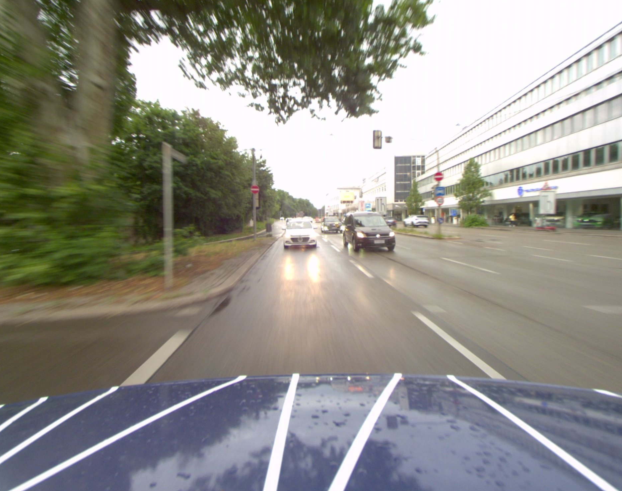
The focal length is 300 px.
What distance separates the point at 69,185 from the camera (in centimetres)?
639

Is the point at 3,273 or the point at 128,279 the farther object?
the point at 128,279

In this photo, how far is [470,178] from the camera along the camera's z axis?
42365 mm

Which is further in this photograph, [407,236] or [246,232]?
[246,232]

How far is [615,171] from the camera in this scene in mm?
24283

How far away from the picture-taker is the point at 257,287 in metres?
7.53

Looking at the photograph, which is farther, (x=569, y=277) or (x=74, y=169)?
(x=569, y=277)

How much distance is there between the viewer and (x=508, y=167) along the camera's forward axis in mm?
38942

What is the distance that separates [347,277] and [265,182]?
32809 millimetres

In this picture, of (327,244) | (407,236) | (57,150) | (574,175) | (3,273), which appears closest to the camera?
(3,273)

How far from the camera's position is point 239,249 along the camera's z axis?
15249 millimetres

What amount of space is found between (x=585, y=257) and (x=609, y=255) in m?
1.38

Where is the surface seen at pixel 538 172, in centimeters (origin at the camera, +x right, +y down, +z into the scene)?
(2855, -932, 3923)

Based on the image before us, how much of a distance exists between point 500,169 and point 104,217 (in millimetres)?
45963

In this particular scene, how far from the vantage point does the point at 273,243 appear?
18.9m

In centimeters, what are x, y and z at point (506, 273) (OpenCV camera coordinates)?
(532, 73, 869)

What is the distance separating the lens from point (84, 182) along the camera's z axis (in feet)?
22.8

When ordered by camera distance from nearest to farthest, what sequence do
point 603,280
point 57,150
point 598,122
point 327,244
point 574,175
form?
point 57,150 → point 603,280 → point 327,244 → point 574,175 → point 598,122

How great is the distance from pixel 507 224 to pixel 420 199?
31.8m

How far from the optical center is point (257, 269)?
32.7 ft

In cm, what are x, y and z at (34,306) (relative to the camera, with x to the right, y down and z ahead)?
(-542, 119, 573)

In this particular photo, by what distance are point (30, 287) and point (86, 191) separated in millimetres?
2395

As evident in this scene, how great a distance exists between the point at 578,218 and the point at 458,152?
37.7 meters
